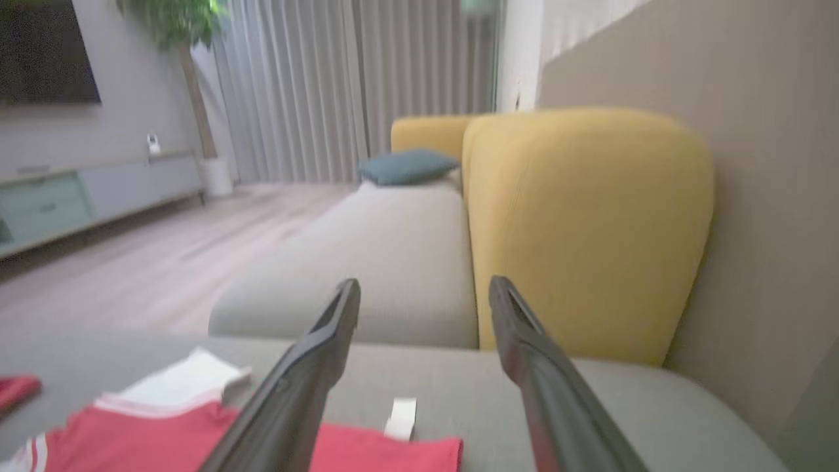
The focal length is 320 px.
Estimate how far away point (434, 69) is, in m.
3.315
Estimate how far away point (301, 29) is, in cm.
327.2
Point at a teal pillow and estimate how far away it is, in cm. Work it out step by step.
Position in the image: (415, 166)
Edges: (362, 176), (453, 159)
Size in the image = √((453 - 362)² + (176 - 159)²) = 93 px
True size ≈ 50.2 cm
Depth = focal length × true size / size in the image = 320 × 50.2 / 93 = 172.7 cm
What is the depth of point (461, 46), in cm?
320.9
